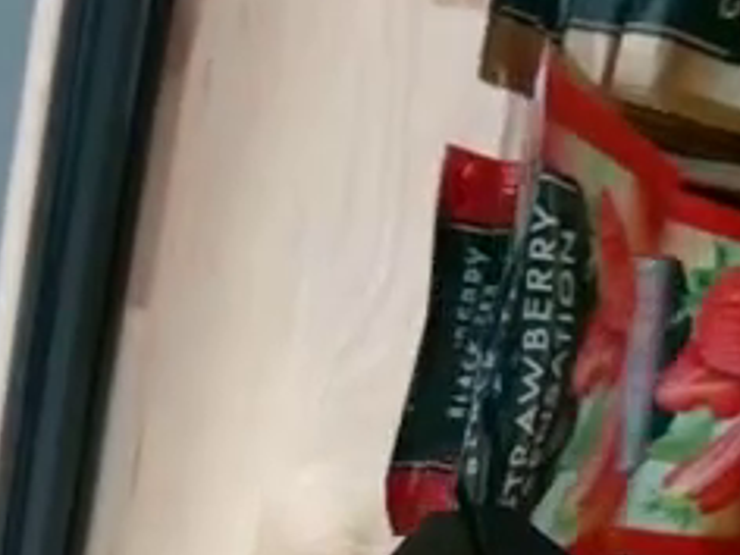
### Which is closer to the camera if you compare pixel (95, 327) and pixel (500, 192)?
Pixel (500, 192).

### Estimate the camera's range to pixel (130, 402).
About 27.4cm from the camera.

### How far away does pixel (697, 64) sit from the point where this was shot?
It's about 16.2cm away.

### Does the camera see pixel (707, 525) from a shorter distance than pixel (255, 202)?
Yes.

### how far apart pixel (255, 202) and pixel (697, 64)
Straight line: 12.9cm.

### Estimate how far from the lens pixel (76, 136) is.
Depth: 26.8cm.

